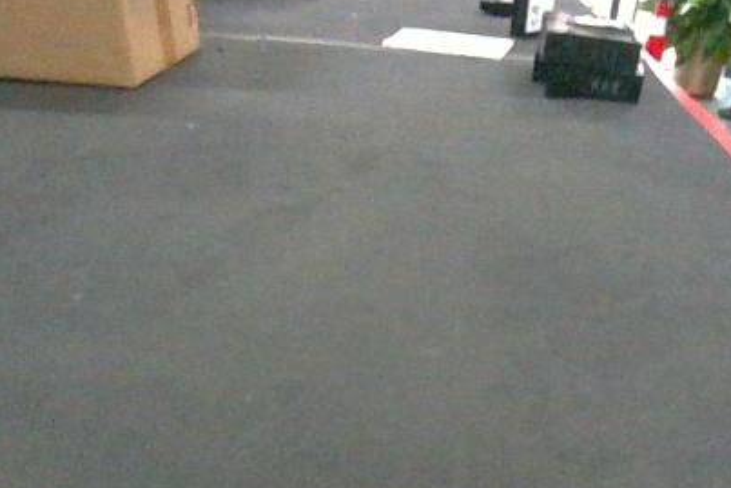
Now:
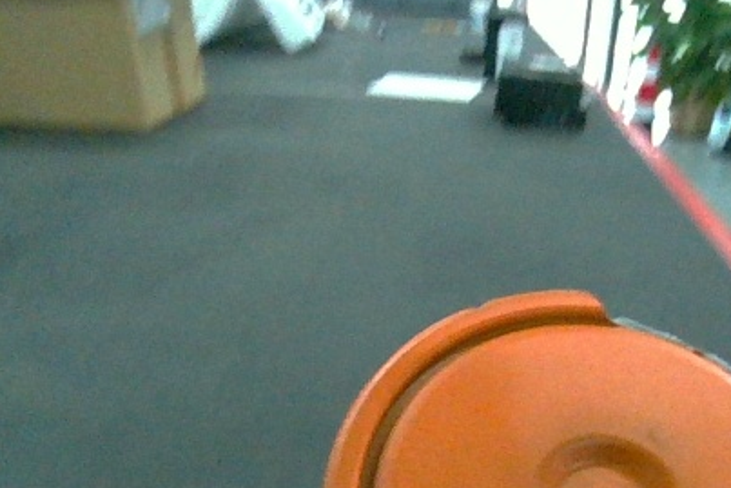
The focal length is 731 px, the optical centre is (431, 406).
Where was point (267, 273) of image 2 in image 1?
[301, 288]
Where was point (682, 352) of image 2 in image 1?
moved
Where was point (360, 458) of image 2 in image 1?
moved
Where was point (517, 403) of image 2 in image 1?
out of view
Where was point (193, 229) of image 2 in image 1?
[201, 223]
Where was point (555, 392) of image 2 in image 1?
out of view
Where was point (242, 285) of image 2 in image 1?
[271, 307]
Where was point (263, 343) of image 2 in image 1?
[310, 399]
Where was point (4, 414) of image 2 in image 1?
out of view
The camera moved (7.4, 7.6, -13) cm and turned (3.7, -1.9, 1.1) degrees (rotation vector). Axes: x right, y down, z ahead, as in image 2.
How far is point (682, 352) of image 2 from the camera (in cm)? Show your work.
Match in image 1: it moved, so can't triangulate
Depth ≈ 6.9 cm
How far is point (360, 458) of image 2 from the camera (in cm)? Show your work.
Match in image 1: it moved, so can't triangulate
Depth ≈ 6.6 cm
